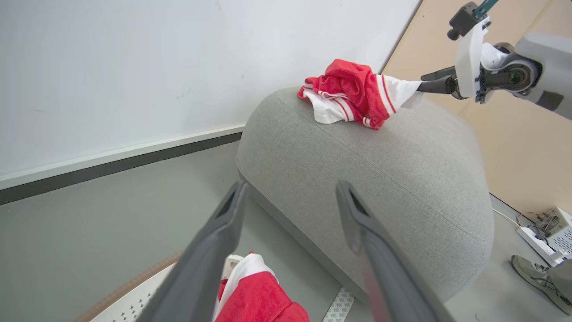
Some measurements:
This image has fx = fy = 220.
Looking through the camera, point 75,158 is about 475 millimetres away.
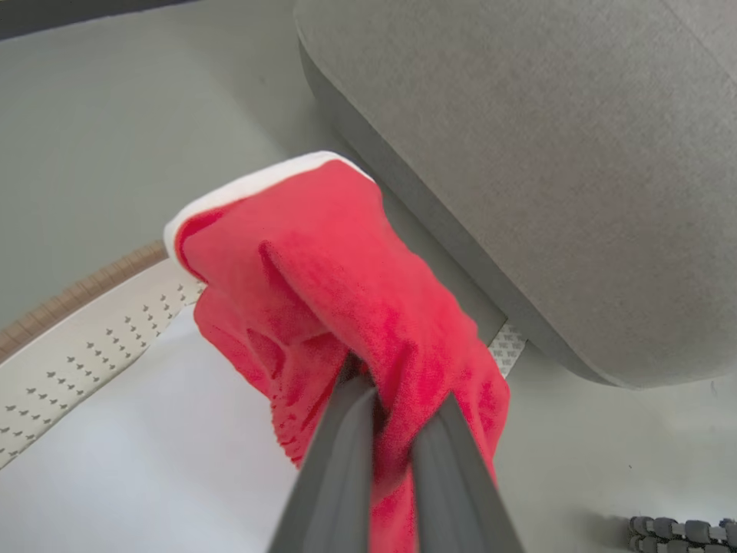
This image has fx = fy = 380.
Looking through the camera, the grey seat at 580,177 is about 285 millimetres away.
